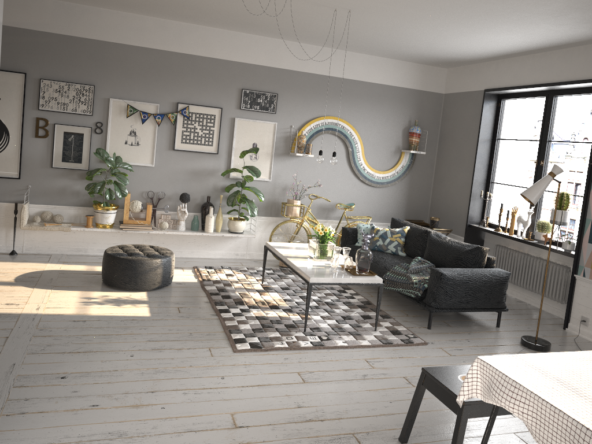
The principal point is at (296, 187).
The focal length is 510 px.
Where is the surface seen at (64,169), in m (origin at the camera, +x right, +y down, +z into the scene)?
(-2.79, -0.22, 6.17)

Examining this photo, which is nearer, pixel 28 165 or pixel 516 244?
pixel 28 165

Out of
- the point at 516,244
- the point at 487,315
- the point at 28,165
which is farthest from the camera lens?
the point at 516,244

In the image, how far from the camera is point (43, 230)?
6.17 meters

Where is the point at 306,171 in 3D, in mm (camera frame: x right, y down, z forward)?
(150, -211, 7183)

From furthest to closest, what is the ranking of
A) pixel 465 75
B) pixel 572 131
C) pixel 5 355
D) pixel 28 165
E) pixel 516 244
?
1. pixel 572 131
2. pixel 465 75
3. pixel 516 244
4. pixel 28 165
5. pixel 5 355

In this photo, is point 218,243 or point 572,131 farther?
point 572,131

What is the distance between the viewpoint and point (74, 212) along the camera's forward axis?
626cm

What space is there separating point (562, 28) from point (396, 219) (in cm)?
300

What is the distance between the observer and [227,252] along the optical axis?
22.7 feet

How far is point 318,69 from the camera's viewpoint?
707 cm

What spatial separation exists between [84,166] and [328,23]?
133 inches

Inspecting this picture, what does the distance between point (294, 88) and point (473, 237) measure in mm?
3202

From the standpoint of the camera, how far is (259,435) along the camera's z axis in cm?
287

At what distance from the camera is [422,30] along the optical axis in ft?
18.2

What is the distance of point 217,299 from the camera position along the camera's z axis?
5086mm

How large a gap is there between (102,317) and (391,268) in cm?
303

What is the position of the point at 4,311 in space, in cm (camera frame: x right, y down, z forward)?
(-243, 104, 427)

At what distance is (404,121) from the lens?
7591 mm

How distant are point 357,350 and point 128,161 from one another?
3.75m

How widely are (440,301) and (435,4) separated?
2.74 metres

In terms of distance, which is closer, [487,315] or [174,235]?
[487,315]

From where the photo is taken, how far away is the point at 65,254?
6242mm
